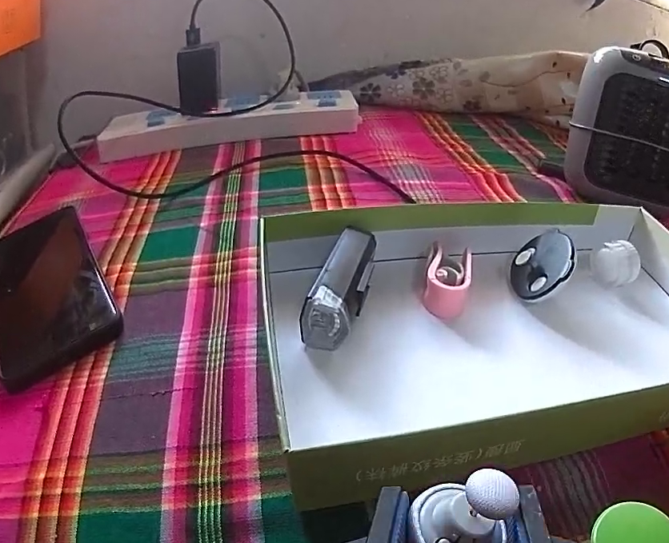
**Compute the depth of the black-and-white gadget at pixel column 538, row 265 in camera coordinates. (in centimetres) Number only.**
24.5

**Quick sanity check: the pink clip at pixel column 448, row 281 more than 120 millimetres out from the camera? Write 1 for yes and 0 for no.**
1

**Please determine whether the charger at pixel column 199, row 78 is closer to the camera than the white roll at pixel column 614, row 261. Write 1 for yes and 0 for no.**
0

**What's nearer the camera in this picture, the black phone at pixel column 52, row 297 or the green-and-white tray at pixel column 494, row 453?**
green-and-white tray

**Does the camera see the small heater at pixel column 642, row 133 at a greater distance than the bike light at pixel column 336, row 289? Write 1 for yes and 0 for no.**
1

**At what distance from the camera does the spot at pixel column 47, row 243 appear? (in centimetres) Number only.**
29.4

